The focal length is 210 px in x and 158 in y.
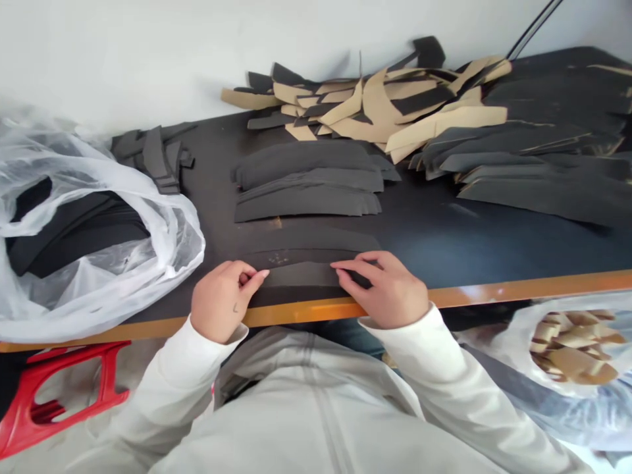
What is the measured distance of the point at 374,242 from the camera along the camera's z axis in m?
0.344

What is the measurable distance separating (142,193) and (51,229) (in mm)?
162

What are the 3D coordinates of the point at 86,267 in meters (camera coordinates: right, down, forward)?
(-0.373, 0.069, 0.258)

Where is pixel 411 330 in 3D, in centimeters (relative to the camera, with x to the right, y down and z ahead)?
(9.3, 12.8, 25.3)

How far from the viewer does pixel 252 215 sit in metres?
0.334

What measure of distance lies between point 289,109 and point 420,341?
0.575 meters

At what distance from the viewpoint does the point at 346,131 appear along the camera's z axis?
44.6 centimetres

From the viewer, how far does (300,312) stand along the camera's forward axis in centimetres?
28.9

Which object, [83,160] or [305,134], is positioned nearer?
[83,160]

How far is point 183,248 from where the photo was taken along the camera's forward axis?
0.985ft

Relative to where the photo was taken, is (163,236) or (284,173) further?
(284,173)

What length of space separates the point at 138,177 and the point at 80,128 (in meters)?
0.250

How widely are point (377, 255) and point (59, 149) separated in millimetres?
564

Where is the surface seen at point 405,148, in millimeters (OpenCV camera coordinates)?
(144, -201, 417)

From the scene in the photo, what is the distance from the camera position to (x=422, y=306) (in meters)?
0.270

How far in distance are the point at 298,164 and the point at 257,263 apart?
216mm

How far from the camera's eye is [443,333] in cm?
27.9

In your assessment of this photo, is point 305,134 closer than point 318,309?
No

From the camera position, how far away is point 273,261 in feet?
1.030

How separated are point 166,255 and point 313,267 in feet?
0.720

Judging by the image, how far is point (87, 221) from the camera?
258mm
